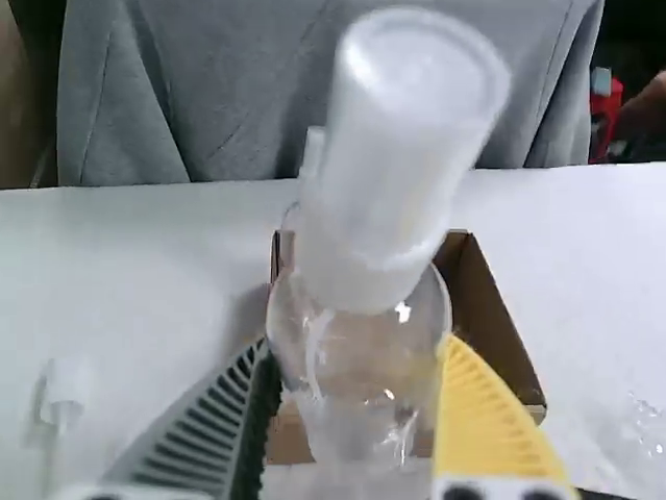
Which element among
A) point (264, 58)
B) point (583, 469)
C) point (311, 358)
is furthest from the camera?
point (264, 58)

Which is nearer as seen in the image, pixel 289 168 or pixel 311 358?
pixel 311 358

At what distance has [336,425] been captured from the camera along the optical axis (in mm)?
111

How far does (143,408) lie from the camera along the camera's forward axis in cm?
30.4

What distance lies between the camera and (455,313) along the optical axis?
385 millimetres

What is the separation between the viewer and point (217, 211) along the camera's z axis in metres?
0.455

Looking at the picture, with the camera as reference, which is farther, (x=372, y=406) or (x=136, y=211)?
(x=136, y=211)

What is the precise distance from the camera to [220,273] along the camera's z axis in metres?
0.397

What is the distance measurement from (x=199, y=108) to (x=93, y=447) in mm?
292

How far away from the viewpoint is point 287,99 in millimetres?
442

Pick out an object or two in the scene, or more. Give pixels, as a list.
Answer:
- clear bottle (360, 384)

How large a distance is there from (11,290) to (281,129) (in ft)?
0.879

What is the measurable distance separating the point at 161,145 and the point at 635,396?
446 mm

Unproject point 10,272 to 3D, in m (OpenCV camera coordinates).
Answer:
(-0.259, 0.018, 0.380)

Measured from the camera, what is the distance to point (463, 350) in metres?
0.114

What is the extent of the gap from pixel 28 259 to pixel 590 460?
0.443 meters

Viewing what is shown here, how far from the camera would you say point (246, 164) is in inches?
19.07

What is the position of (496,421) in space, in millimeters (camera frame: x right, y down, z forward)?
(32, 33, 92)
